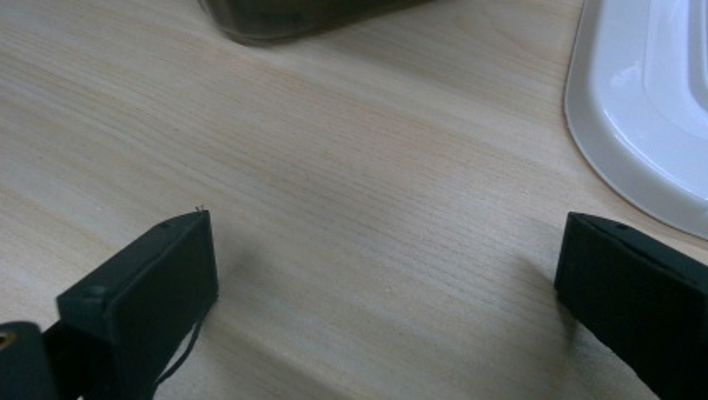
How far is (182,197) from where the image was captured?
110mm

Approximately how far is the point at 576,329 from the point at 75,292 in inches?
4.26

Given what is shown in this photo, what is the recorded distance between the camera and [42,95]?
0.423ft

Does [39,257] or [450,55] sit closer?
[39,257]

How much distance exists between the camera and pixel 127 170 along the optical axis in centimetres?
11.4

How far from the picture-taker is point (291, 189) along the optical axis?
0.112m

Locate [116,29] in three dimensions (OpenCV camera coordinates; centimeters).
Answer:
(-9.6, -6.9, 14.5)

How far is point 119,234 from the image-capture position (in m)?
0.105

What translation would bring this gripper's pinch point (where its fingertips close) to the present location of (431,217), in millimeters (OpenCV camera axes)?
(14, -1, -5)

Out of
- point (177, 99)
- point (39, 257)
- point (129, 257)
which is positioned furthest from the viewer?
point (177, 99)

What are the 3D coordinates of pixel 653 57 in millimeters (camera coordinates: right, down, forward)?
(104, -50, 125)

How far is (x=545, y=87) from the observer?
13.2 centimetres

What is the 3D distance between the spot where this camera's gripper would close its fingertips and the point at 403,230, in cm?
0.9

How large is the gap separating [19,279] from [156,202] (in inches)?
1.55

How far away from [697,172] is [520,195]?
0.045 m

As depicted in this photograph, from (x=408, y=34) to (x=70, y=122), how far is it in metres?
0.127

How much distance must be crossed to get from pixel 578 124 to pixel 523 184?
0.029 metres

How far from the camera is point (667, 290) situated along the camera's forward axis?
0.060 metres

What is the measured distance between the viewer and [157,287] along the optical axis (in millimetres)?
61

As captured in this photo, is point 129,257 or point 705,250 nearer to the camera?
point 129,257

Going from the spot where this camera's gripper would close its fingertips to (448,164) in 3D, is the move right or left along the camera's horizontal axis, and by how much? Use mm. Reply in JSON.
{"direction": "right", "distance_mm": 22}

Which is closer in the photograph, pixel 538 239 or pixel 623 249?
pixel 623 249

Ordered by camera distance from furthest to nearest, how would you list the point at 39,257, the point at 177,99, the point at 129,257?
the point at 177,99 > the point at 39,257 > the point at 129,257

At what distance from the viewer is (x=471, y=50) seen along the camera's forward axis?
0.140 m

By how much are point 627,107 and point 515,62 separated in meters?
0.043

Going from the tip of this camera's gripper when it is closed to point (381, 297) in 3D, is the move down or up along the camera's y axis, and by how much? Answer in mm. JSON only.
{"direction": "down", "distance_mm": 20}

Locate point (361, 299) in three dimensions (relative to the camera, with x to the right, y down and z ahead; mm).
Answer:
(2, 26, 97)
